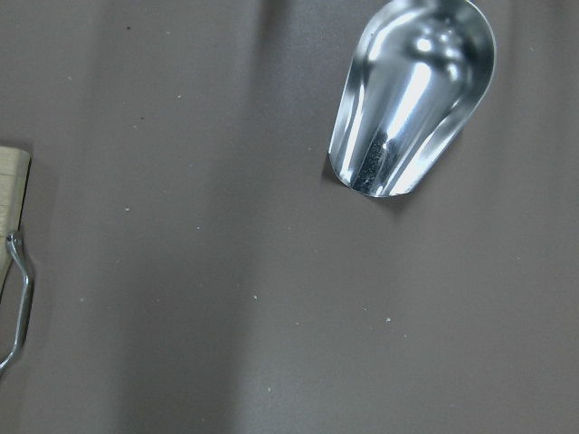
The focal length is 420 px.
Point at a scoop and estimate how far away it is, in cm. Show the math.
Location: (412, 100)
Endpoints: (347, 74), (470, 115)
Apparent size = √((470 − 347)² + (115 − 74)²) = 130 px
Physical size ≈ 9.3 cm
Distance from the camera = focal length × physical size / apparent size = 420 × 9.3 / 130 = 30.0 cm
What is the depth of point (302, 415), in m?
0.314
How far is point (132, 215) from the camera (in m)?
0.320
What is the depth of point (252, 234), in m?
0.322
